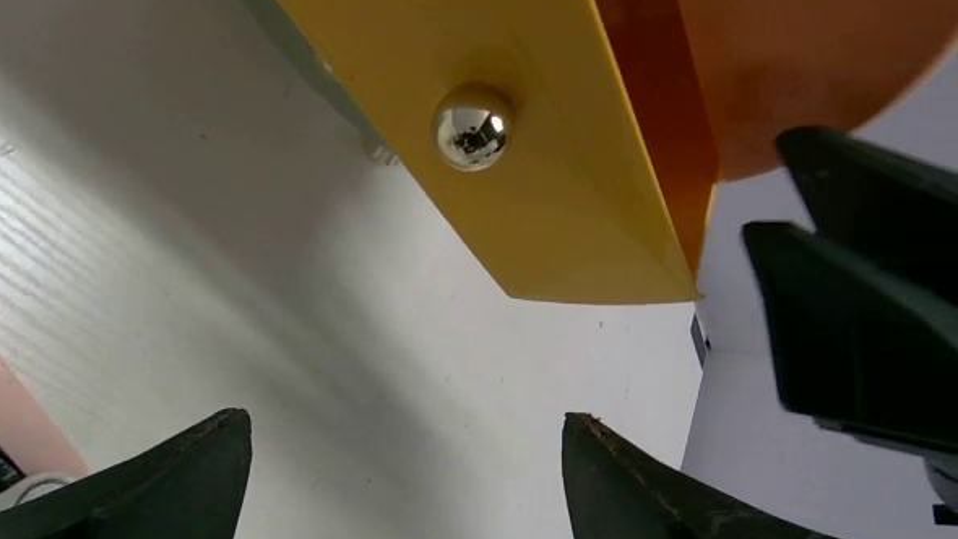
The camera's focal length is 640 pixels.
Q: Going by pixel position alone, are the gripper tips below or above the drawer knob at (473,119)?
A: Below
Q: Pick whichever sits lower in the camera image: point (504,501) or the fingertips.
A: Point (504,501)
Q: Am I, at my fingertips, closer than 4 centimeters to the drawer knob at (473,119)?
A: No
